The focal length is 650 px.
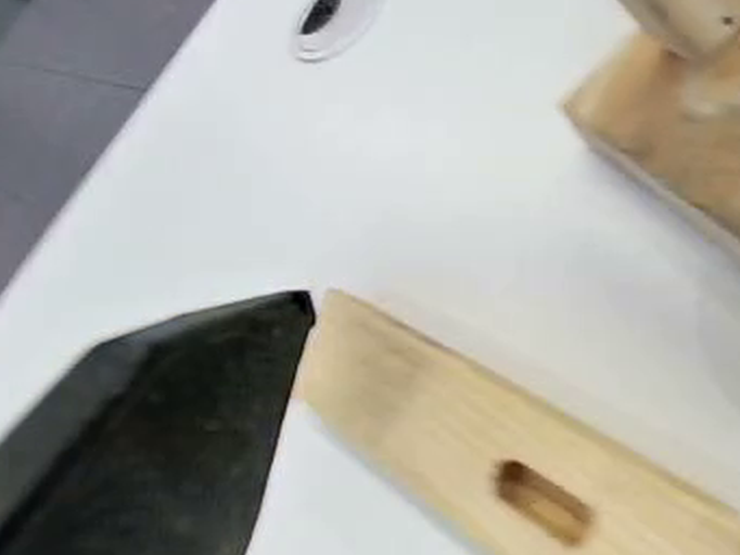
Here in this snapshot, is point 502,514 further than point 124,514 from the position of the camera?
Yes

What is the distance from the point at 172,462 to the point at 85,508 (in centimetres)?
1.1

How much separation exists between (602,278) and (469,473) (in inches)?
2.83

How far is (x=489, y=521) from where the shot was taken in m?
0.17

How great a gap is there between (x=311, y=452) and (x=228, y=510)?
0.546 ft

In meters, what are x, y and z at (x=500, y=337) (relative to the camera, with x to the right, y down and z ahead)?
(0.043, 0.020, 0.215)

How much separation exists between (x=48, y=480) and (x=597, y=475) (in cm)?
13.3

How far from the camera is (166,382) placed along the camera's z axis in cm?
7.1

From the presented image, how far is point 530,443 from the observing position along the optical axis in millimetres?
175

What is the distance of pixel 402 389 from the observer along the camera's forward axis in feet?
0.70

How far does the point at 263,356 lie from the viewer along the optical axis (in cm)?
9.0

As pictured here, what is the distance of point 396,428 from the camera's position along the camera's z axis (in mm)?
209

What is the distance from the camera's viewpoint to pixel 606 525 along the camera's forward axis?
0.15 meters

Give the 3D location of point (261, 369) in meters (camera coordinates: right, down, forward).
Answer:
(-0.013, 0.012, 0.090)

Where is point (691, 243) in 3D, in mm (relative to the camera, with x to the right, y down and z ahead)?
(94, -10, 180)

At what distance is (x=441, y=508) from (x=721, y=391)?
0.278ft

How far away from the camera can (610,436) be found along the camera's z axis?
177 millimetres

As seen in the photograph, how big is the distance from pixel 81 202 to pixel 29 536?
0.42 meters

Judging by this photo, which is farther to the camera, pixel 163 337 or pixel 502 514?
pixel 502 514

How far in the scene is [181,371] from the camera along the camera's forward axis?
2.89 inches
